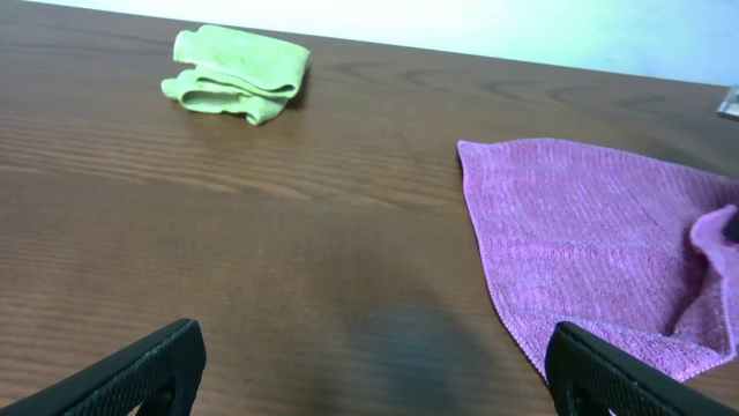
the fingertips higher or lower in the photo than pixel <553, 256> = lower
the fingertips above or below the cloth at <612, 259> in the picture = below
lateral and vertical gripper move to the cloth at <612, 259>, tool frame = 195 millimetres right, then 98 millimetres down
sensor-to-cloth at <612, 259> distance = 302 millimetres
